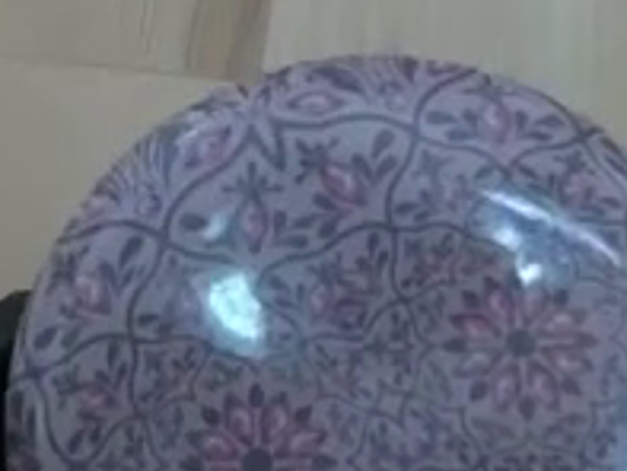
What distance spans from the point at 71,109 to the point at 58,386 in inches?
2.32

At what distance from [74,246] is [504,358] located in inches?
1.40

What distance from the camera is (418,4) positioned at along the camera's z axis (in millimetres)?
139

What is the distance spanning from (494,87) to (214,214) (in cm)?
2.6

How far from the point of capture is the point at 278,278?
0.270 feet

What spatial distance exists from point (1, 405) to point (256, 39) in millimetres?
66

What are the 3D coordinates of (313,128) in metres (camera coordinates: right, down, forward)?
(0.000, -0.009, 0.085)

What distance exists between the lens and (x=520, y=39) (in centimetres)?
13.8

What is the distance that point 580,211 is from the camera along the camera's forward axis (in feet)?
0.27

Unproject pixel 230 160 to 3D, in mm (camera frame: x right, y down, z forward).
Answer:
(-7, -6, 85)

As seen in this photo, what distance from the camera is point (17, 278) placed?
0.411 ft

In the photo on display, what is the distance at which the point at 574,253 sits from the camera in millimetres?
82

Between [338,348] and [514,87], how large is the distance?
27 mm

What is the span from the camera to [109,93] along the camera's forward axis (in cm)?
13.3

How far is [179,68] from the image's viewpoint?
13.4 centimetres

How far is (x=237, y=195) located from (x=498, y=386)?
0.083 ft

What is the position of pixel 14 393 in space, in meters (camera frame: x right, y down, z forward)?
(-0.024, 0.013, 0.083)

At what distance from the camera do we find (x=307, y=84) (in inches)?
3.44
